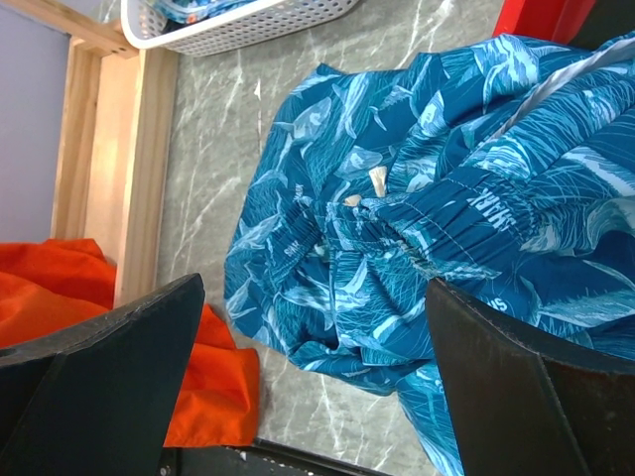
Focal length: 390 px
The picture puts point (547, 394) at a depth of seven centimetres.
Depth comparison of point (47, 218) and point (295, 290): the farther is point (47, 218).
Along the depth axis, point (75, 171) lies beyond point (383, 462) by thirty-one centimetres.
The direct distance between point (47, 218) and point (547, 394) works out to ninety centimetres.
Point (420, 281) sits twenty-five centimetres from the camera.
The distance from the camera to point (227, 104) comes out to fifty-one centimetres.
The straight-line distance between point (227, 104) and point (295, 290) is twenty-nine centimetres.
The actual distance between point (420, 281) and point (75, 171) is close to sixty-seven centimetres.
